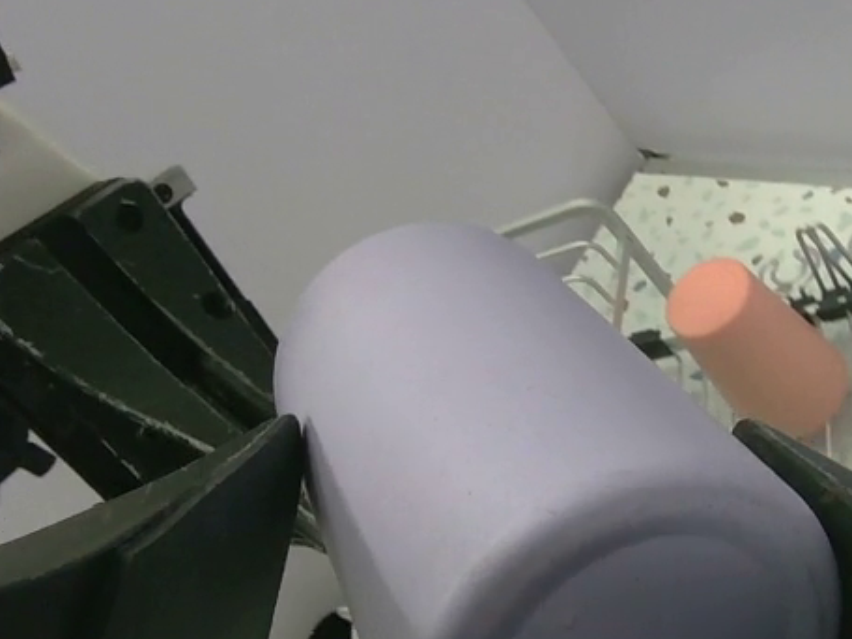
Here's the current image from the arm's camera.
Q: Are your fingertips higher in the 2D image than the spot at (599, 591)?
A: yes
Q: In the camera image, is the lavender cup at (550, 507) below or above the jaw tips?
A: below
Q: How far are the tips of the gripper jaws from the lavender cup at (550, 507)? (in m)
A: 0.063 metres
